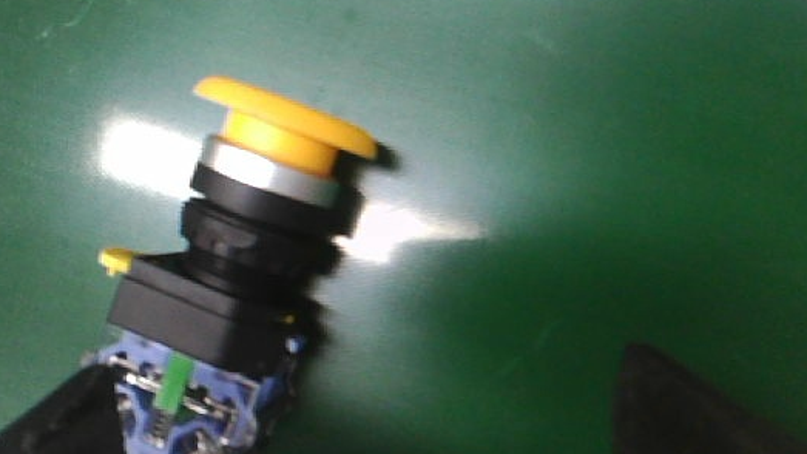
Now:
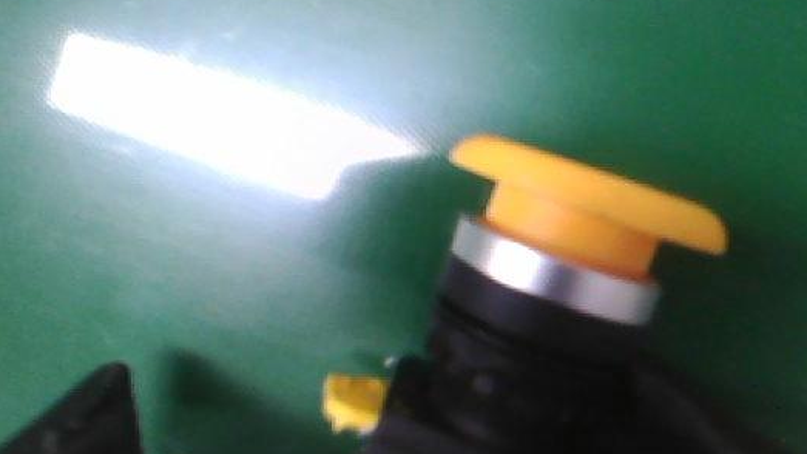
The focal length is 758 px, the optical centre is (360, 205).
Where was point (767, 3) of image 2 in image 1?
[715, 76]
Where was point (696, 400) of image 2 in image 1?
on the gripper
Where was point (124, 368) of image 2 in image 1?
on the gripper
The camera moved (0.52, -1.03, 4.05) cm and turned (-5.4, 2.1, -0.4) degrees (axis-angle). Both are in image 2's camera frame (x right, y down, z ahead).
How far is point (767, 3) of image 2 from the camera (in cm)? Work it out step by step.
Same point in image 1: (715, 76)
Lens distortion: small
Corrected for the turn = (715, 76) rotated by (5.4, -2.1, 0.4) degrees = (690, 6)
Parallax in x = 690 - 767 = -77 px
Pixels from centre = 690 - 360 = 330 px
Depth = (focal length * move right - pixels from centre * move ahead) / parallax = (758 * 0.52 - 330 * 4.05) / (-77) = (394.16 - 1336.5) / (-77) = -942.34 / (-77) = 12.2 cm
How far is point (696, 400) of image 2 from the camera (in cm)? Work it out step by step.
Same point in image 1: it moves with the camera, so can't triangulate
Estimated depth: about 9.5 cm
